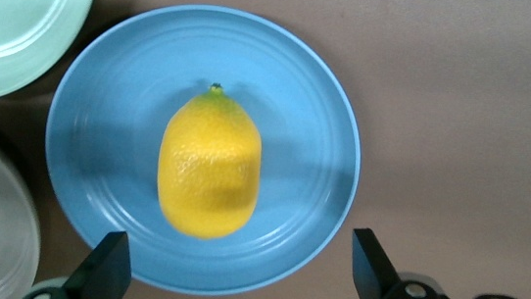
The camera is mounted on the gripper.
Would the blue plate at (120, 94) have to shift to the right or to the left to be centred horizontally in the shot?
Right
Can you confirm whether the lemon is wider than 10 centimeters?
No
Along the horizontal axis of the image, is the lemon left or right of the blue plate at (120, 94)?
Right
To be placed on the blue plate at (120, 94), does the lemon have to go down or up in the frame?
Up
